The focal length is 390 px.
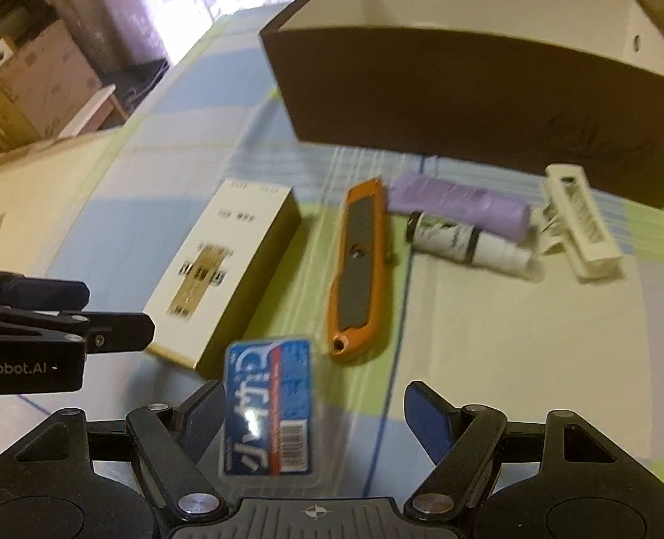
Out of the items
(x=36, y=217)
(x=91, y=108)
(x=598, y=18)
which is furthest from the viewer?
(x=91, y=108)

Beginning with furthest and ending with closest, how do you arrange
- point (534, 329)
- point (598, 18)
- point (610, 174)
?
1. point (598, 18)
2. point (610, 174)
3. point (534, 329)

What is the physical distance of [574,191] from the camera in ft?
0.798

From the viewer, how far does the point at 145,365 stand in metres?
0.260

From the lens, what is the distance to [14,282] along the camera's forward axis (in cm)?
16.4

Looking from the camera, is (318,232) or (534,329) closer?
(534,329)

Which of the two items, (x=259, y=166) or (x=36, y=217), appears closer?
(x=259, y=166)

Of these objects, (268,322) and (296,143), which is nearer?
(268,322)

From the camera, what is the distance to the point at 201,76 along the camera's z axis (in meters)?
0.488

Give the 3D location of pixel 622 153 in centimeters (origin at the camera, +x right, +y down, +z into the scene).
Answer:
(21.5, -8.9, 23.1)

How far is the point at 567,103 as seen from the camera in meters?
0.223

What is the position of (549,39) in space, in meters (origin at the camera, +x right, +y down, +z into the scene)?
(0.265, -0.284, 0.375)

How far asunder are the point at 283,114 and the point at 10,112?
1.438m

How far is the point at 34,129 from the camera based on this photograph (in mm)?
1162

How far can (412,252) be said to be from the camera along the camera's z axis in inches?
10.77

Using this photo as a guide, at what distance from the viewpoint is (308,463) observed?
18.0 centimetres

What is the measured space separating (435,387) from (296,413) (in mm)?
82

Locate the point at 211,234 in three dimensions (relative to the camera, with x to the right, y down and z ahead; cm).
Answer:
(-8.3, -2.5, 26.7)

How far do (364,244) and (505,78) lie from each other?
0.500ft

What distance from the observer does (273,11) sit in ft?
1.910

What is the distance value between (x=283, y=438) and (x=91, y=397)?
0.562ft

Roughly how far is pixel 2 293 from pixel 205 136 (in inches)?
11.27

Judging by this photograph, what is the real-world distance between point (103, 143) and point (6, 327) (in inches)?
44.42
